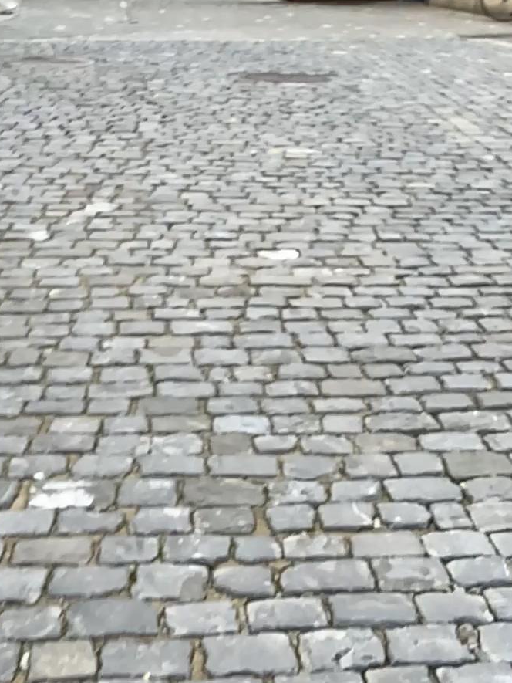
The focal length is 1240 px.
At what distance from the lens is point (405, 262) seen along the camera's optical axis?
4.64 meters

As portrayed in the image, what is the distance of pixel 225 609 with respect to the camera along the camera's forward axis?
8.07ft

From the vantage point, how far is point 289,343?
3838 millimetres

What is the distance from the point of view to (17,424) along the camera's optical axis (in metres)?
3.27

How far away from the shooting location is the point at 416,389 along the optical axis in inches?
137

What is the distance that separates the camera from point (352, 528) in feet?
9.03

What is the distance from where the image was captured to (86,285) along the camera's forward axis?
4.38 meters

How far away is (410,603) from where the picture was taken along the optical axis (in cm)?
248

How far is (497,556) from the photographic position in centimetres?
264

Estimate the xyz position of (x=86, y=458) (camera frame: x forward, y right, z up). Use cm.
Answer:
(308, -42, -29)
